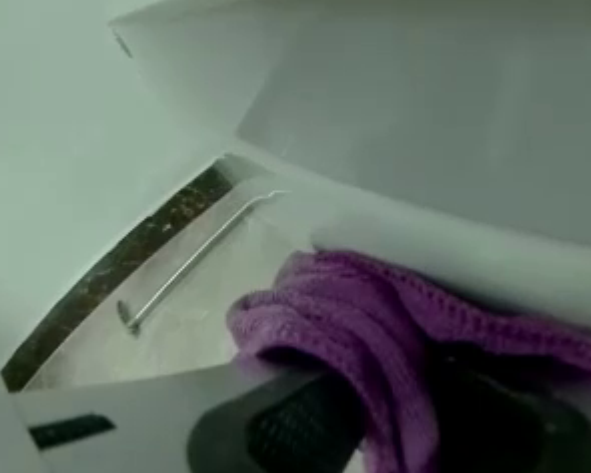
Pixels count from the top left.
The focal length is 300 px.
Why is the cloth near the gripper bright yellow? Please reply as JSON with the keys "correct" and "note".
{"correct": false, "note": "The cloth is purple, not yellow."}

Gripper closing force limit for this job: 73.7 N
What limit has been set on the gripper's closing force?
73.7 N

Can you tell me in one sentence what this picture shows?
A crumpled purple cloth is bunched up by a dark gripper, next to a pale surface with a thin metal rod or handle on it.

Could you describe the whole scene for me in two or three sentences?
A bunched purple cloth with a stitched-looking edge sits at the lower right, around the dark parts of what looks like a gripper. To its left is a pale panel with a slim, shiny metal bar, bordered by a dark, speckled strip. The rest of the view is mostly smooth white and grey surfaces, tinted slightly green and a little blurry.

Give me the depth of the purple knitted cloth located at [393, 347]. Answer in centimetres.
9.3

